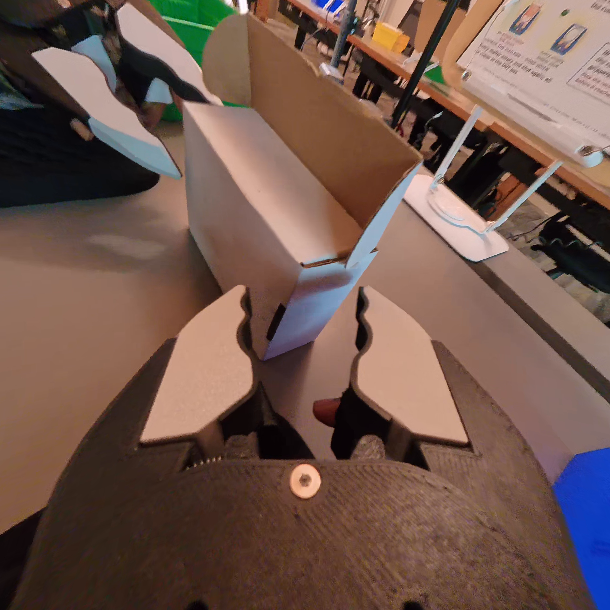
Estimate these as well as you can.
How far back from the lens is the point at (294,15)? 2228 mm
Who is nearer to the camera, the point at (572,146) or the point at (288,144)? the point at (288,144)
What's the distance from my viewpoint to the point at (399,366)? 81 mm
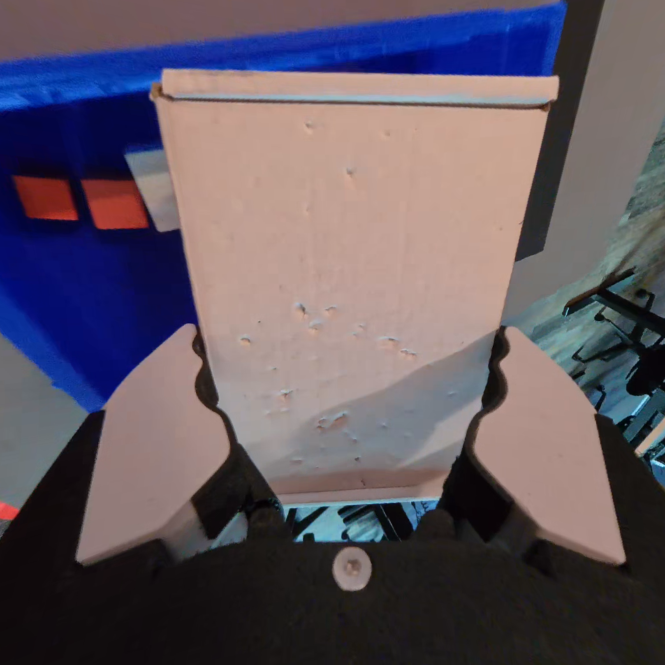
How far back from the lens is the point at (455,126)? 89 mm
Who is nearer to the camera, the point at (465,325) or the point at (390,179)? the point at (390,179)
What's the distance from my viewpoint to the point at (663,341)? 2088 mm
